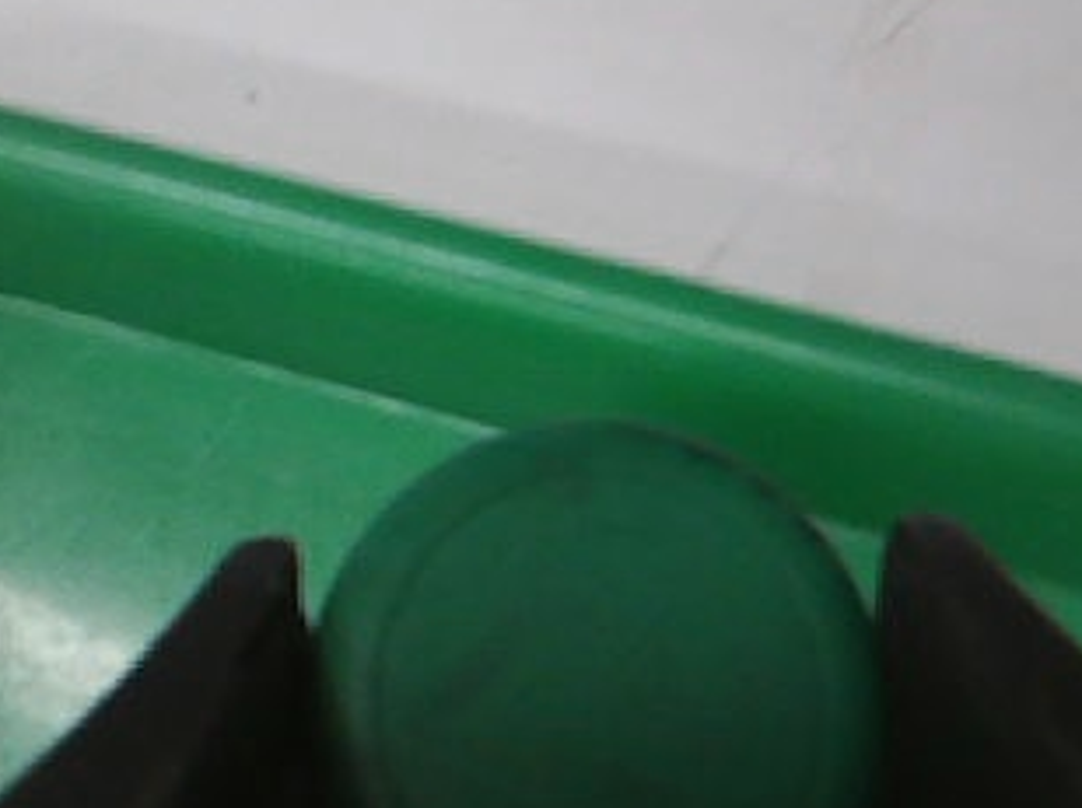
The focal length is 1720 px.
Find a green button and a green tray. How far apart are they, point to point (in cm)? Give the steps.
Green button: pixel (604, 669), depth ≈ 11.1 cm
Green tray: pixel (176, 358), depth ≈ 23.5 cm
Offset in the image plane ≈ 5.7 cm
Depth offset = 23.5 − 11.1 = 12.4 cm
Straight-line distance = √(offset in the image plane² + depth offset²) = √(5.7² + 12.4²) = 13.6 cm
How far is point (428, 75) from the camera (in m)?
0.250
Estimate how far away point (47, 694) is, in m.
0.219
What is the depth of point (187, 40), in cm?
25.4
